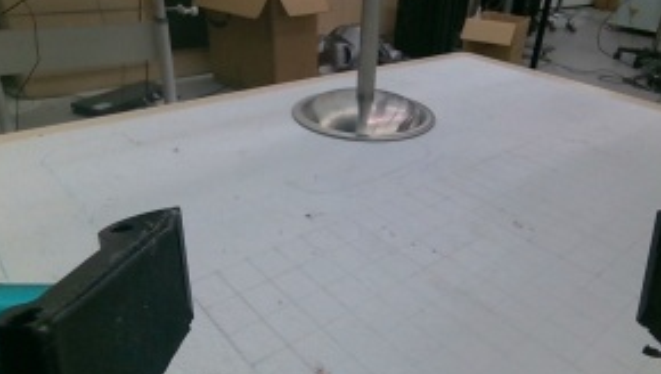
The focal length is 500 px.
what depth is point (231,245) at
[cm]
31.3 cm

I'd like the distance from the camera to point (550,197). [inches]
15.0 in

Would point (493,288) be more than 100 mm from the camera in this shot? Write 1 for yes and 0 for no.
1

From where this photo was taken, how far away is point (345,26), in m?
2.959 m

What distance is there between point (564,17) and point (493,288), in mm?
4428 mm

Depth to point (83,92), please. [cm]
238.9 cm

